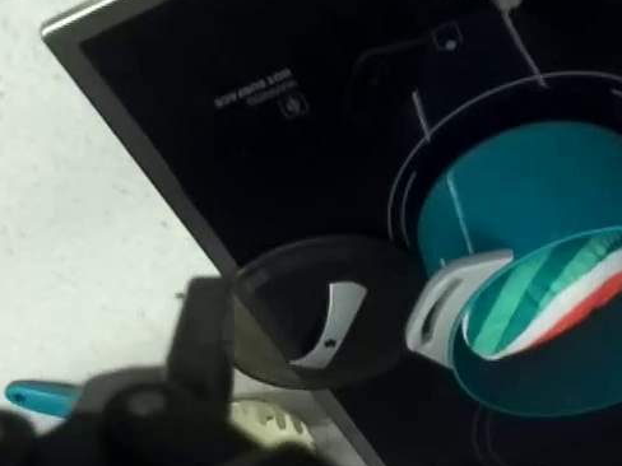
Estimate how far from the lens the cooktop @ (269, 49) is.
~14.3in.
I want to know how far the teal pot @ (537, 189) is from the camera.
~14.3in.
What distance is pixel (138, 292) from the camera at?
~18.0in.
Check whether the distance from the camera to pixel (402, 61) is below 30in.
Yes.
How far does the camera sit from pixel (130, 327)?
~18.7in.
